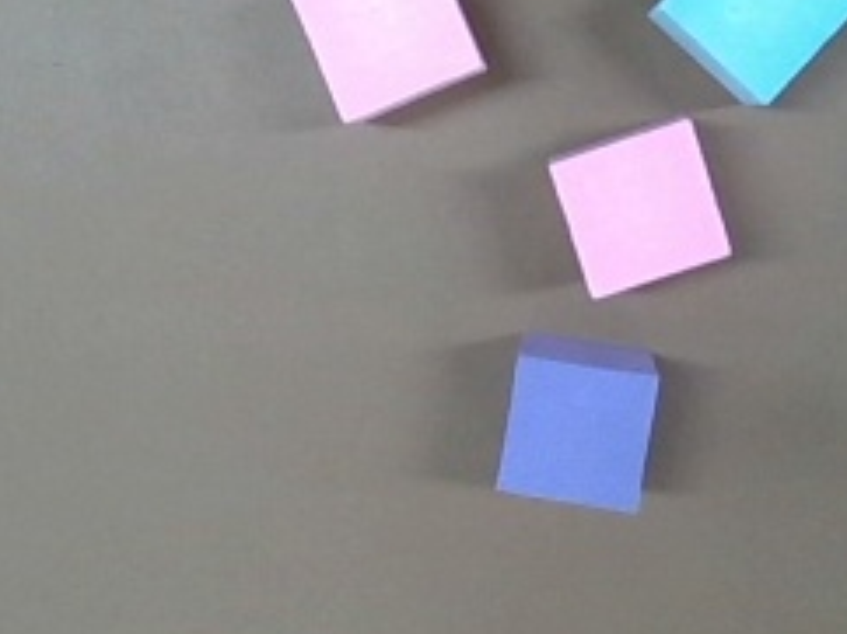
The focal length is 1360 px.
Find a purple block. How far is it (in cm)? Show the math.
Location: (579, 425)
Opposite edges: (567, 501), (592, 345)
Size in pixels = sqrt((592 - 567)^2 + (501 - 345)^2) = 158 px
Physical size: about 6.7 cm
Depth = focal length * physical size / size in pixels = 1360 * 6.7 / 158 = 57.7 cm
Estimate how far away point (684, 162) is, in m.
0.562
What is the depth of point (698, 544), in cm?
63.9
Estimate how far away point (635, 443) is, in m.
0.574
